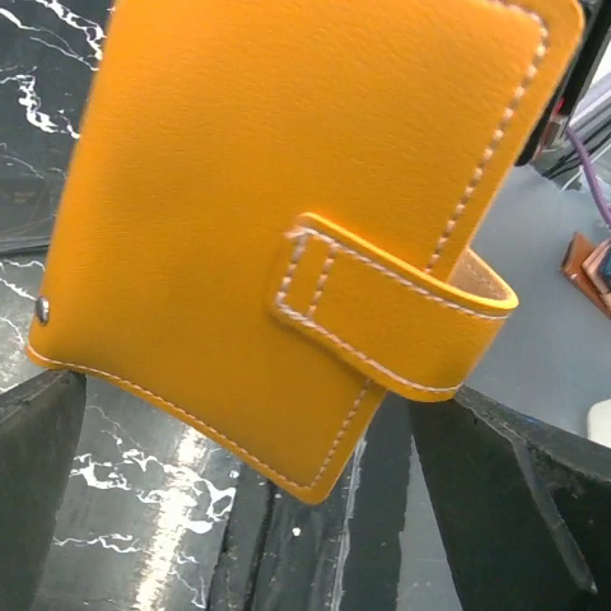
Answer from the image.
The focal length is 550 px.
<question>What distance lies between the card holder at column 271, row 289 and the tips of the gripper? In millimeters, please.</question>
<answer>Close to 55 millimeters.</answer>
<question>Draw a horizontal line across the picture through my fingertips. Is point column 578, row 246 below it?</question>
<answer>No.</answer>
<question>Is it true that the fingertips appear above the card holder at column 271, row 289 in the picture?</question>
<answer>No.</answer>
